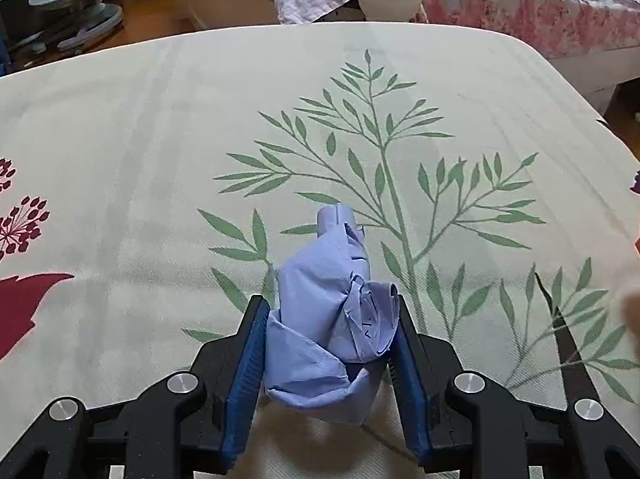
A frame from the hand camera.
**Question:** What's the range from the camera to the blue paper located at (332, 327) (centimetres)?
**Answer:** 10.2 cm.

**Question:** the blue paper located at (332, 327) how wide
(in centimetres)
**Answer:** 3.2 cm.

